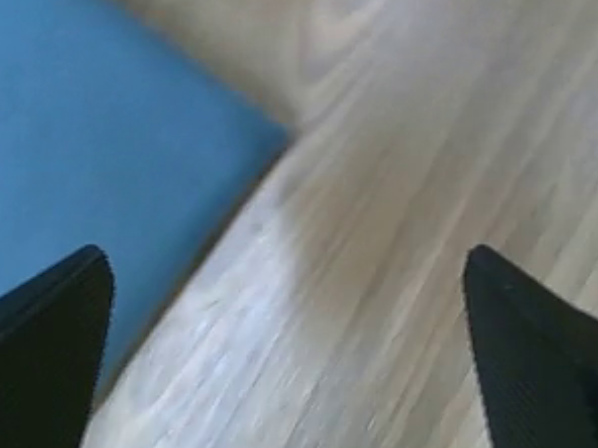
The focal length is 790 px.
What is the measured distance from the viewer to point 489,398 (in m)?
0.134

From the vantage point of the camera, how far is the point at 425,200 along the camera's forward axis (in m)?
0.216

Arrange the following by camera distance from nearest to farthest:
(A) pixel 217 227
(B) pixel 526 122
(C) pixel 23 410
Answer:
(C) pixel 23 410
(B) pixel 526 122
(A) pixel 217 227

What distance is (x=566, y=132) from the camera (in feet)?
0.676

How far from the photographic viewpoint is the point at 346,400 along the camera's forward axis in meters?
0.227

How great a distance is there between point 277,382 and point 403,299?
0.143 ft

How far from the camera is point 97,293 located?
0.471 ft

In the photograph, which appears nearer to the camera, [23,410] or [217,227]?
[23,410]

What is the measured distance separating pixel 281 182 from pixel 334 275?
0.098ft

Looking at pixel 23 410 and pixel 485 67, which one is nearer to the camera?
pixel 23 410

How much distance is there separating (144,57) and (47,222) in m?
0.058

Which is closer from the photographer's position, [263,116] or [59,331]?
[59,331]

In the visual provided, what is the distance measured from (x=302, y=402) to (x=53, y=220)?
9.1cm

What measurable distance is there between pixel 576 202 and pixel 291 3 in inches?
3.72

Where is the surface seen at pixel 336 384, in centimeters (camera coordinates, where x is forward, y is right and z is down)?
(22.7, 1.1, 4.5)

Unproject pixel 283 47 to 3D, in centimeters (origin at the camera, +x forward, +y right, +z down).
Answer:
(21.9, -0.4, -5.0)

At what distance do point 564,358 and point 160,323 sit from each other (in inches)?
6.31

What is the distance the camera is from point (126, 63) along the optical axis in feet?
0.746

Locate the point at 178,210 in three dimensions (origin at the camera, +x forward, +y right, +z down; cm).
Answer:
(22.9, -3.5, -0.4)

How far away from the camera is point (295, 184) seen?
222mm

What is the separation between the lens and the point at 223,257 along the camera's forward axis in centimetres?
22.9

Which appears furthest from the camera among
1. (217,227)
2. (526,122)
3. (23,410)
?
(217,227)

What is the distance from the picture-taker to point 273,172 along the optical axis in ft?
0.732
